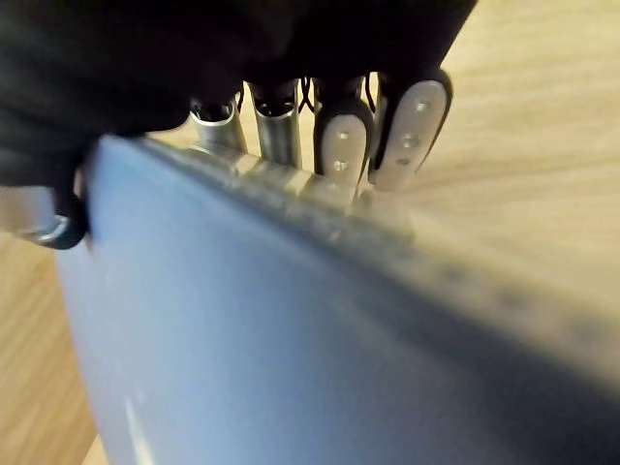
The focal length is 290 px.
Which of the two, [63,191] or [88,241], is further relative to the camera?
[88,241]

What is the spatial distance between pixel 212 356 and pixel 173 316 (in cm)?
1.6

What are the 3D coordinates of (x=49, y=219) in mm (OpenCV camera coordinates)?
(-65, -6, 75)

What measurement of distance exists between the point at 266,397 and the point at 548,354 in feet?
0.166

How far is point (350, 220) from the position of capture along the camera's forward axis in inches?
2.50

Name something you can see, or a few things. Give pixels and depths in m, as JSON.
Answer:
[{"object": "folder", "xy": [290, 338], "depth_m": 0.059}]

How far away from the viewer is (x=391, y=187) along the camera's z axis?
10.9 centimetres

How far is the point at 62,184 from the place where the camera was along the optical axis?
0.234 ft

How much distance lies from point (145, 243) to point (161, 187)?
1.9 cm

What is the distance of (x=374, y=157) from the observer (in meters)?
0.097

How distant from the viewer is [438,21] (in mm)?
73

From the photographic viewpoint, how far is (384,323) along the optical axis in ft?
0.163

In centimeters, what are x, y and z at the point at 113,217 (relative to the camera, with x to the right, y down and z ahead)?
(-5.0, -0.7, 7.8)

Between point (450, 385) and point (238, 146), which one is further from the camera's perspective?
point (238, 146)

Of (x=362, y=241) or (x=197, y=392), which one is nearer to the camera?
(x=362, y=241)

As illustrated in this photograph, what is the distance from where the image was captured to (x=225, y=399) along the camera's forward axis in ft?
0.236

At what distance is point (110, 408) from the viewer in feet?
0.475
